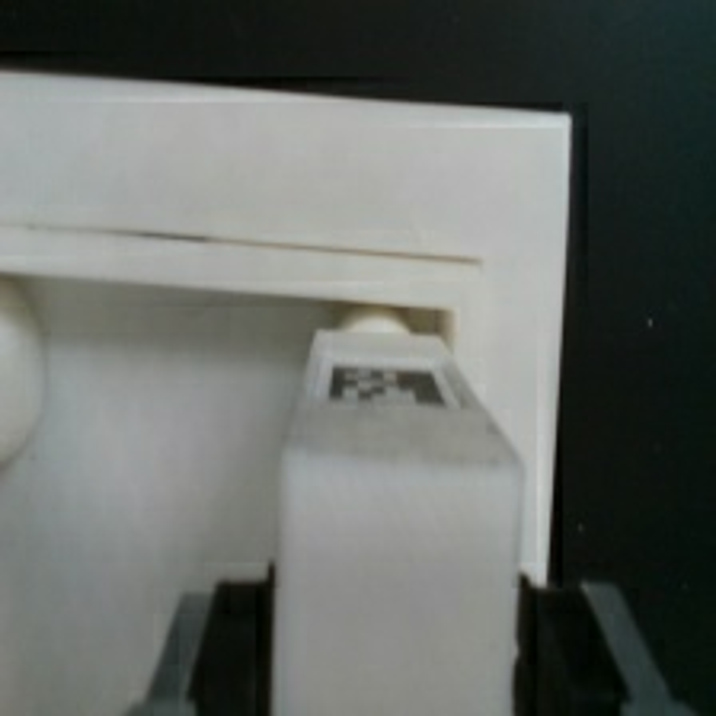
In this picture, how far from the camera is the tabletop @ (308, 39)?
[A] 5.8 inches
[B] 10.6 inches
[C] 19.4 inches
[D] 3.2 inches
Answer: [A] 5.8 inches
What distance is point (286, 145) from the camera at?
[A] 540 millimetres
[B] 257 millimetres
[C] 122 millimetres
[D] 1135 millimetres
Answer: [C] 122 millimetres
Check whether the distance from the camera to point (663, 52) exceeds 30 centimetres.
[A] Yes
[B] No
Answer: [B] No
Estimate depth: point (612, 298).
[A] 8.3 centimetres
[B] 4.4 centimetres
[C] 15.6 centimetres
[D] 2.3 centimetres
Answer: [C] 15.6 centimetres
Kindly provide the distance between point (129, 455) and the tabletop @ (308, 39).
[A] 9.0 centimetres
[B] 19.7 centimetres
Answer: [A] 9.0 centimetres
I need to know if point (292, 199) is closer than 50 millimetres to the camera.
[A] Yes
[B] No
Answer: [B] No
